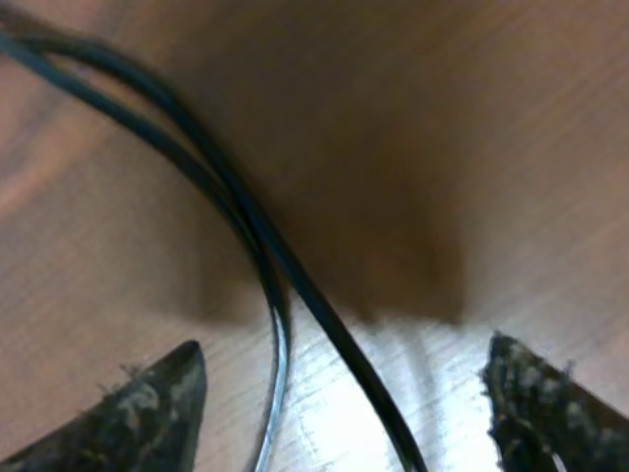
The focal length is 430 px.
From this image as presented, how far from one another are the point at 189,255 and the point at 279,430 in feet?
0.18

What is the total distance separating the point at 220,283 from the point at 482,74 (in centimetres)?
8.5

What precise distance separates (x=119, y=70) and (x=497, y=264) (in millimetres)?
107

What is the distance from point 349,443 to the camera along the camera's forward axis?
0.392ft

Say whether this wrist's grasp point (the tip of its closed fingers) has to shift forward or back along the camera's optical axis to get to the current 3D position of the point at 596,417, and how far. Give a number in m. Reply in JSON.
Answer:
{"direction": "back", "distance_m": 0.030}

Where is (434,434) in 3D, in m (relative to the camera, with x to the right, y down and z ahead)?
(0.033, 0.055, 0.116)

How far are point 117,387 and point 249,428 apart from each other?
40mm

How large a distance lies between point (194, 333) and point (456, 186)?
0.08 meters

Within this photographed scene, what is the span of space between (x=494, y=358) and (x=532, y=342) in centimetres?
1.1

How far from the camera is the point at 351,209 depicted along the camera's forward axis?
10.8 cm

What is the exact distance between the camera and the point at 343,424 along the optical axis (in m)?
0.12

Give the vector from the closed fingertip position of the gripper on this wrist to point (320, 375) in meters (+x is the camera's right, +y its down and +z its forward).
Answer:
(-0.003, 0.004, 0.022)

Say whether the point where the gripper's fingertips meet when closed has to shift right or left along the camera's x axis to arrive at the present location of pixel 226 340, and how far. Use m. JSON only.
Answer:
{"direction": "left", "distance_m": 0.029}

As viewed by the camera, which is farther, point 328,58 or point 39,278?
point 39,278

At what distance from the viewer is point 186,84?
0.11 m

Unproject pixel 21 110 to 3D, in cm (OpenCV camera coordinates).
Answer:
(-7.6, -3.3, 11.4)

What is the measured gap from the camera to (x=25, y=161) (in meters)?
0.12

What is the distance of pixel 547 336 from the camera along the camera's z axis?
0.354 ft

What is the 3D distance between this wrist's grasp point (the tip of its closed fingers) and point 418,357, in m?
0.03

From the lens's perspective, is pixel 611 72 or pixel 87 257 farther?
pixel 87 257

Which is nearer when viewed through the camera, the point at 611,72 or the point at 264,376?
the point at 611,72

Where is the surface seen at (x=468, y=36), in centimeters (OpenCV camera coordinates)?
(3.6, -4.7, 9.7)

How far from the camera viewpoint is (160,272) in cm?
11.8

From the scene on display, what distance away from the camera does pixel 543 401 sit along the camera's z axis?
3.12 inches

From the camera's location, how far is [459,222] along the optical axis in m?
0.10
